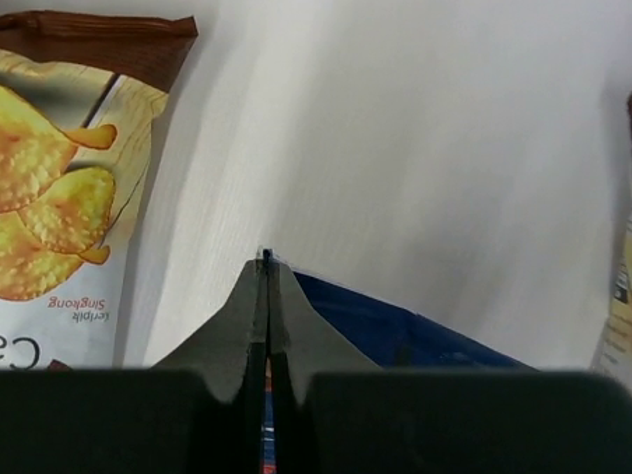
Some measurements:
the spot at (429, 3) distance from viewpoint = 30.7 cm
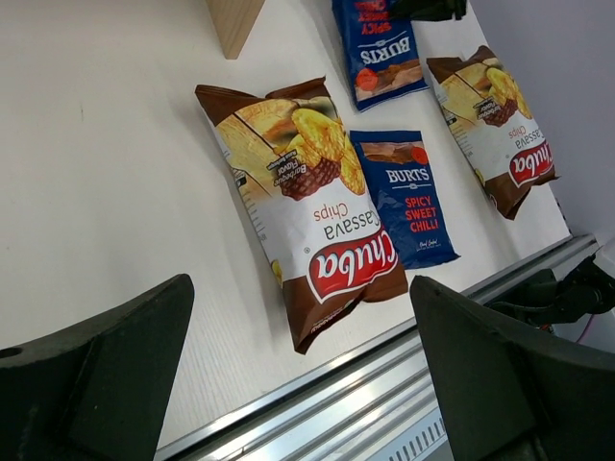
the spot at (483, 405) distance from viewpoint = 9.1 cm
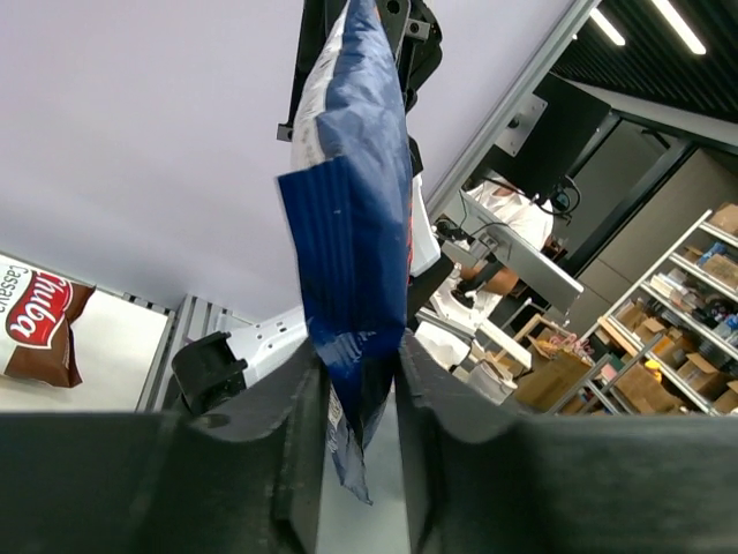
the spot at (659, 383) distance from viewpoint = 330.3 cm
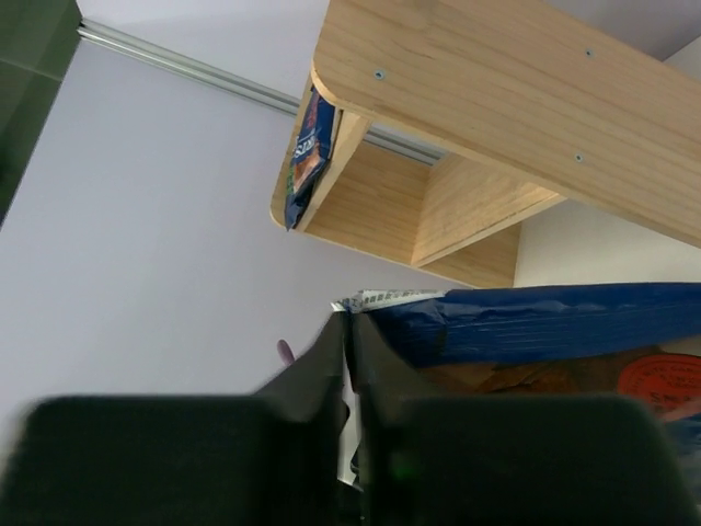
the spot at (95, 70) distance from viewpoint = 85.1 cm
